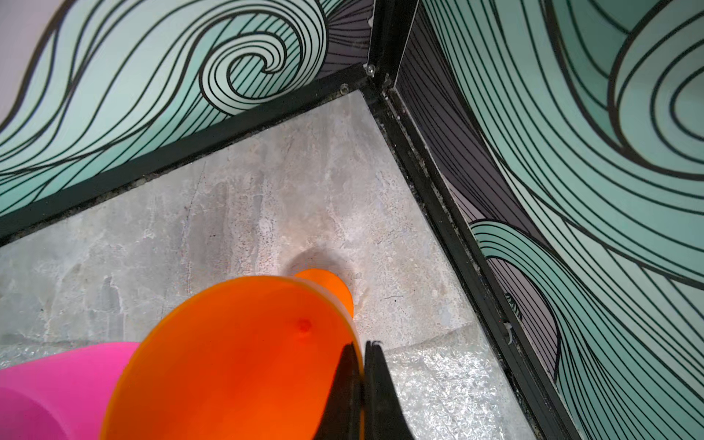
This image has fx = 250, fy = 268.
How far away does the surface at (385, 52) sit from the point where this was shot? 298 millimetres.
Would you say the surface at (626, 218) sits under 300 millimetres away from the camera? Yes.
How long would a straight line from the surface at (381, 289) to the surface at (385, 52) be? 261 millimetres.
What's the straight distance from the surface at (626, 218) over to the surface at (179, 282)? 364 millimetres.
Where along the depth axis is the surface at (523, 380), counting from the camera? 274 millimetres.
